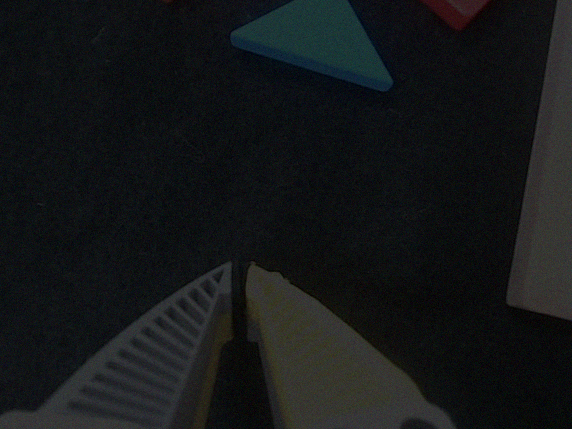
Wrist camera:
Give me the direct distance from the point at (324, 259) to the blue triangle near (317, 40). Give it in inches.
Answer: roughly 2.4 inches
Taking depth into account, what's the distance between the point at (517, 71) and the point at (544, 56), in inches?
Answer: roughly 0.4 inches
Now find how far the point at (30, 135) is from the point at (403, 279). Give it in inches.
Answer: roughly 4.6 inches
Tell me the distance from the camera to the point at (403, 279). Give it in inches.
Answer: roughly 5.4 inches
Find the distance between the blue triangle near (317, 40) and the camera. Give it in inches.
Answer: roughly 5.2 inches
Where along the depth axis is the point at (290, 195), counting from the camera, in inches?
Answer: roughly 5.5 inches
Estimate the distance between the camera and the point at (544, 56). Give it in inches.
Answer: roughly 5.6 inches
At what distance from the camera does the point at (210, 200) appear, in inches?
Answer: roughly 5.4 inches
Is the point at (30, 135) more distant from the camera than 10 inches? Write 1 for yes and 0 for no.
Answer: 0
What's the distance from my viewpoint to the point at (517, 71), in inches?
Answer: roughly 5.6 inches
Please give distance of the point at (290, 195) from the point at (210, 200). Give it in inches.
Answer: roughly 0.9 inches
